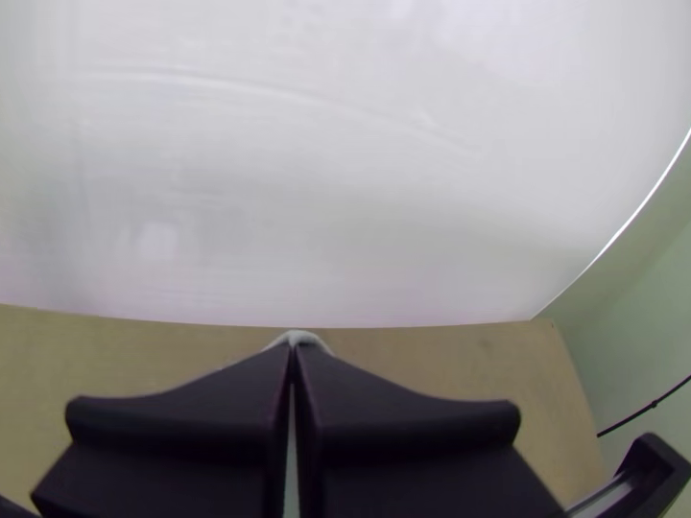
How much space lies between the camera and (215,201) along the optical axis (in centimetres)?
37.1

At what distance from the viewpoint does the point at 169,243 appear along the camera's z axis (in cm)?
39.7

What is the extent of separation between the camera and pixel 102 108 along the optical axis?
0.781ft

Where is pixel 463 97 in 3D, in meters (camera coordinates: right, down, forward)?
(0.146, -0.189, 0.344)

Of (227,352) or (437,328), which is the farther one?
(437,328)

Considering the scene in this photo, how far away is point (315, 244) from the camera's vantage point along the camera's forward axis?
473 mm

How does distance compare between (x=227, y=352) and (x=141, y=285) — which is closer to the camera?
(x=227, y=352)

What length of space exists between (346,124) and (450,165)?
0.163m

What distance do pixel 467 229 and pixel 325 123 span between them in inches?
12.73

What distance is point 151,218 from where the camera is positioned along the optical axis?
1.176 feet

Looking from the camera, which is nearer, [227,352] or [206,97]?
[206,97]

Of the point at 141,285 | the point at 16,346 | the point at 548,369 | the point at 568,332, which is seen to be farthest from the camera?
the point at 568,332

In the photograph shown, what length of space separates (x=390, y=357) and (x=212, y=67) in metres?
0.396

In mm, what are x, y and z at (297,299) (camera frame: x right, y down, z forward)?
(-83, 71, 568)

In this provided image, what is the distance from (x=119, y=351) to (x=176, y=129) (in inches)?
9.59

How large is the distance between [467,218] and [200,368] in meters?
0.448

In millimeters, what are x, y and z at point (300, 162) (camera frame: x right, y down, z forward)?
(-48, -110, 363)

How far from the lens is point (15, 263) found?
32.2 cm

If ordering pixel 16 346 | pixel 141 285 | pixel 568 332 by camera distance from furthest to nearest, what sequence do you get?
pixel 568 332, pixel 141 285, pixel 16 346

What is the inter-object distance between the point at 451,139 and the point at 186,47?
12.57 inches

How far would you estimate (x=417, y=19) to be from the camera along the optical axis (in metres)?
0.262

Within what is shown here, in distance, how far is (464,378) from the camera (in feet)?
1.482

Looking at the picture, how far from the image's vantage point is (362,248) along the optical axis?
509mm
